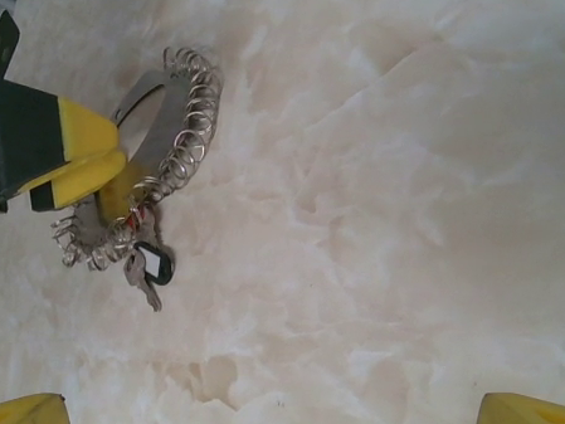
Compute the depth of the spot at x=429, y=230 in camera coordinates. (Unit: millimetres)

209 mm or so.

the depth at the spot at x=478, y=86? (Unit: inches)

That's 8.3 in.

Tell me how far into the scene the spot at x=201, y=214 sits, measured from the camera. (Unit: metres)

Somewhere near 0.310 m.

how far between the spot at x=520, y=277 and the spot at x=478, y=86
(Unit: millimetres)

Straight line: 82 mm.

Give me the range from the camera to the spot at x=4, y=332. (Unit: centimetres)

Close to 46.5 cm.

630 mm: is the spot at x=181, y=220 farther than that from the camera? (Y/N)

N

